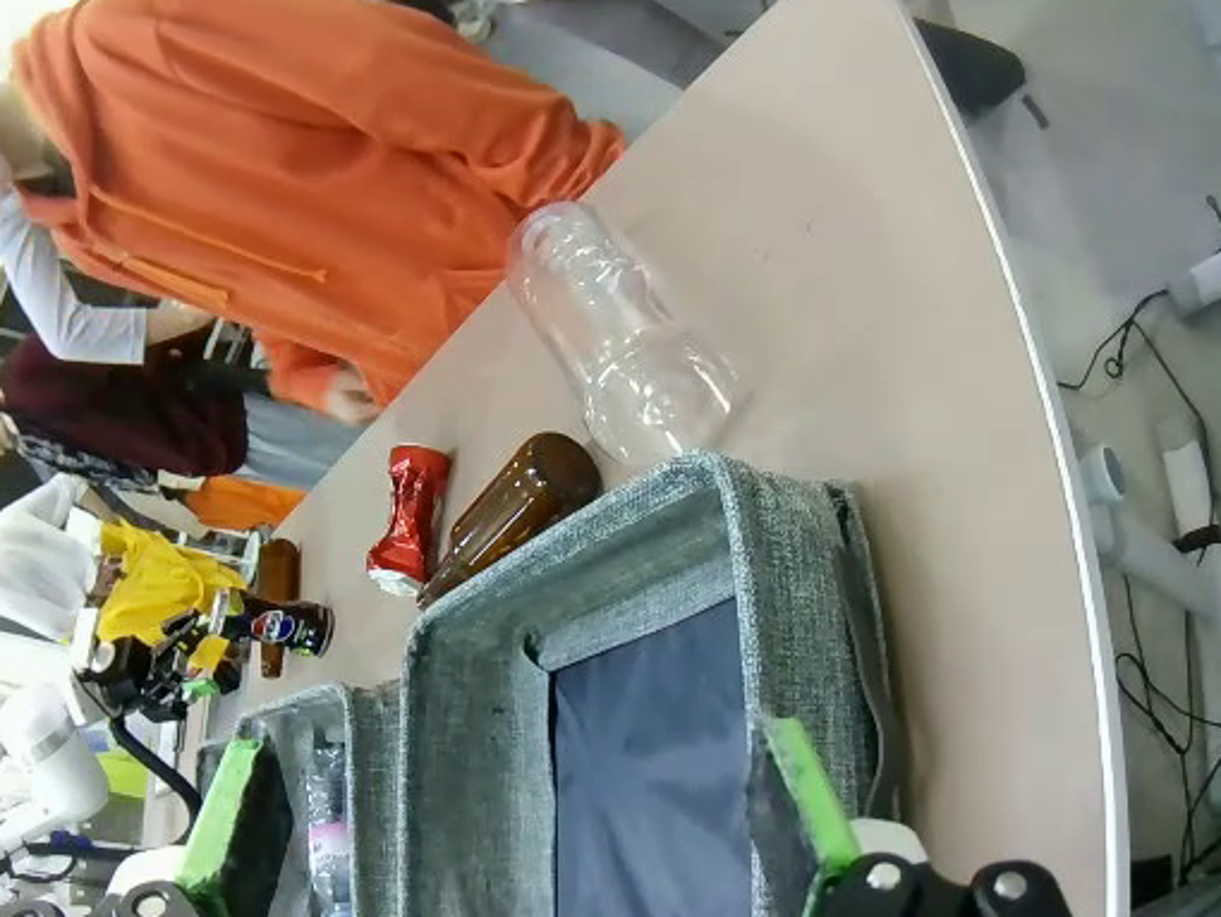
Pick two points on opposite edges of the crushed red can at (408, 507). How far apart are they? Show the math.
Real size ≈ 12.6 cm
Edges: (393, 591), (420, 445)
Size in pixels = √((420 − 393)² + (591 − 445)²) = 148 px
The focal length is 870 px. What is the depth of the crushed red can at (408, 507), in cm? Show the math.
Distance = focal length × real size ÷ size in pixels = 870 × 12.6 ÷ 148 = 74.1 cm
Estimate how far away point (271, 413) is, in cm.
239.2
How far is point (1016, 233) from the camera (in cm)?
113.8
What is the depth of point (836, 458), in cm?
36.8
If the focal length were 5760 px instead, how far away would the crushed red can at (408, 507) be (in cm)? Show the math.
Distance = focal length × real size ÷ size in pixels = 5760 × 12.6 ÷ 148 = 490.4 cm
